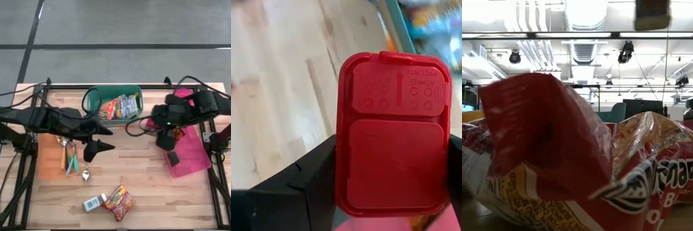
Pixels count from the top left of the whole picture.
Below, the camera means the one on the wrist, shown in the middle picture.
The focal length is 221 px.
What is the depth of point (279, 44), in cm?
39.9
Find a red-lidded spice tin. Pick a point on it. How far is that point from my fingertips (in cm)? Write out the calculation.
Where the fingertips would meet: at (394, 145), depth ≈ 10.9 cm
Red-lidded spice tin: at (393, 134), depth ≈ 8.5 cm
Ahead = object depth − fingertip depth = 8.5 − 10.9 = -2.4 cm
Right of the fingertips ≈ -0.3 cm
Down from the fingertips ≈ -0.9 cm
Straight-line distance = √(ahead² + right² + down²) = √((-2.4)² + (-0.3)² + (-0.9)²) = 2.6 cm
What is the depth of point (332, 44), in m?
0.41
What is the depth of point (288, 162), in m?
0.39
